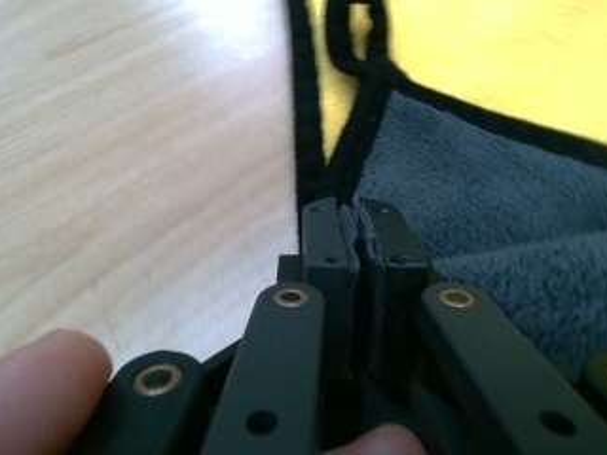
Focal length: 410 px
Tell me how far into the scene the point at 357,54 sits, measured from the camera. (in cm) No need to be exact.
I'd estimate 15cm.
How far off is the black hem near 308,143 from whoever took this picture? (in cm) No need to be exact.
Looks like 13cm.
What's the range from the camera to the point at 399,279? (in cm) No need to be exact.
Estimated at 8cm.
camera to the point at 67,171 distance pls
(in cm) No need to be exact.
15cm, roughly.
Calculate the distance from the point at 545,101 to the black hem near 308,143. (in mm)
The distance is about 72mm.
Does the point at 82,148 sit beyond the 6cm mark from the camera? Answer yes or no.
yes
